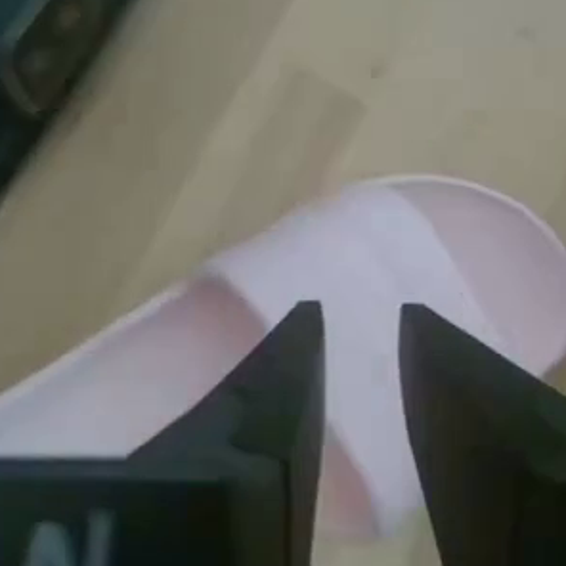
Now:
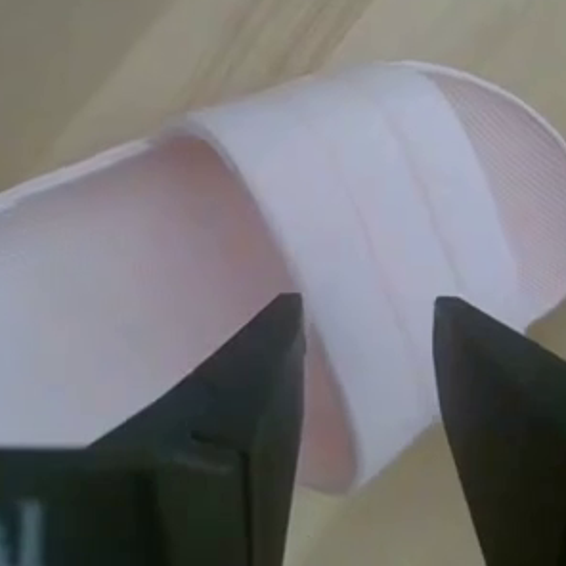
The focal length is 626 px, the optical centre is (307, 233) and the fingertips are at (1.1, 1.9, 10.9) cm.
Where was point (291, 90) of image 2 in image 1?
[284, 225]
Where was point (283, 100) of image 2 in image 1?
[278, 235]
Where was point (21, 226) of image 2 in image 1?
[105, 362]
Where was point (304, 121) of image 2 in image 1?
[296, 249]
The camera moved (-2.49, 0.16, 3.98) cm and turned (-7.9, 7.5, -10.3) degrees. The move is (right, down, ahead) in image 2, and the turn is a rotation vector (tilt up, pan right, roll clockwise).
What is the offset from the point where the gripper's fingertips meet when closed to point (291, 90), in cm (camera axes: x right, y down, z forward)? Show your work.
Match in image 1: (284, 225)
Lens distortion: small
Without the rotation = (284, 225) rotated by (7.9, -7.5, 10.3) degrees = (210, 126)
Disparity in x = 210 - 291 = -81 px
Pixels from centre = 210 - 307 = -97 px
Depth = (focal length * move right - pixels from centre * move ahead) / disparity = (626 * (-2.49) - (-97) * 3.98) / (-81) = (-1558.74 - (-386.06)) / (-81) = -1172.68 / (-81) = 14.5 cm
Right of the camera = (x - centre x) * depth / focal length = (291 - 307) * 14.5 / 626 = -0.4 cm
Down from the camera = (y - centre y) * depth / focal length = (90 - 233) * 14.5 / 626 = -3.3 cm
From the fingertips = (right, down, depth) - fingertips = (-0.4, -3.3, 14.5) - (1.1, 1.9, 10.9) = (-1.5, -5.2, 3.6) cm
If I closed now, would that point be between the fingertips? no
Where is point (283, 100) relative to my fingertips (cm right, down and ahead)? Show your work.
Match in image 1: (278, 235)
Lens distortion: small
Without the rotation = (278, 235) rotated by (7.9, -7.5, 10.3) degrees = (203, 135)
Disparity in x = 203 - 283 = -80 px
Pixels from centre = 203 - 307 = -104 px
Depth = (focal length * move right - pixels from centre * move ahead) / disparity = (626 * (-2.49) - (-104) * 3.98) / (-80) = (-1558.74 - (-413.92)) / (-80) = -1144.82 / (-80) = 14.3 cm
Right of the camera = (x - centre x) * depth / focal length = (283 - 307) * 14.3 / 626 = -0.5 cm
Down from the camera = (y - centre y) * depth / focal length = (100 - 233) * 14.3 / 626 = -3.0 cm
From the fingertips = (right, down, depth) - fingertips = (-0.5, -3.0, 14.3) - (1.1, 1.9, 10.9) = (-1.6, -4.9, 3.4) cm
If I closed now, would that point be between the fingertips? no
